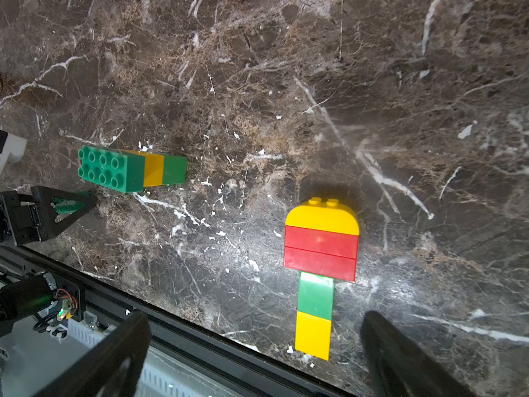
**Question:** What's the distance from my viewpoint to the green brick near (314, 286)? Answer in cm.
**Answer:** 20.5 centimeters.

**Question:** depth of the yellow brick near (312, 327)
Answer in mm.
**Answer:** Depth: 210 millimeters.

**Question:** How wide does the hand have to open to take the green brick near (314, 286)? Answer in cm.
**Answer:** Around 3.1 centimeters across.

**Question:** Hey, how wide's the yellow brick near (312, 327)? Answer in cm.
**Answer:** My estimate is 3.1 centimeters.

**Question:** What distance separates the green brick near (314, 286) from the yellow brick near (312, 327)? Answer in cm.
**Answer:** Around 3.9 centimeters.

